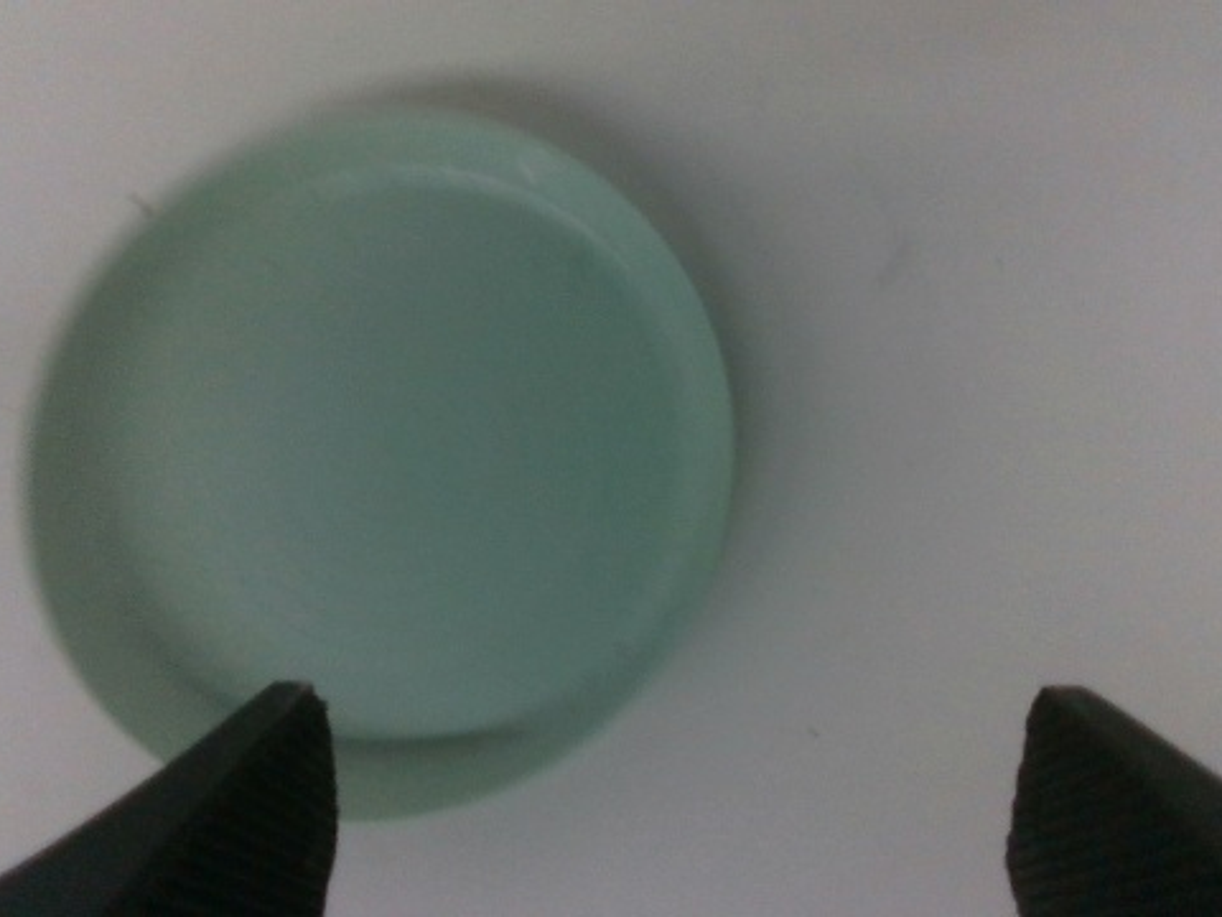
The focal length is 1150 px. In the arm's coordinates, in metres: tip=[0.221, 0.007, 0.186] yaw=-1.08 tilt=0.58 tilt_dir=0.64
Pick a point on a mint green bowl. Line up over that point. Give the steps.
Mint green bowl: pixel (383, 480)
Where the gripper would land: (707, 747)
Error right in the picture ≈ -0.085 m
Error up in the picture ≈ 0.069 m
Picture right, in the arm's axes = (cos(yaw), sin(yaw)) = (cos(-1.08), sin(-1.08)) = (0.471, -0.882)
Picture up, in the arm's axes = (-sin(yaw), cos(yaw)) = (0.882, 0.471)
Move = error right · picture right + error up · picture up = -0.085 · (0.471, -0.882) + 0.069 · (0.882, 0.471) = (0.021, 0.107) m
Goal = tip + move = (0.221, 0.007) + (0.021, 0.107) = (0.242, 0.114) m
Distance to move = √(0.021² + 0.107²) = 0.109 m
Lined up before the move (within 0.02 m)? 0.109 ≥ 0.02, so no
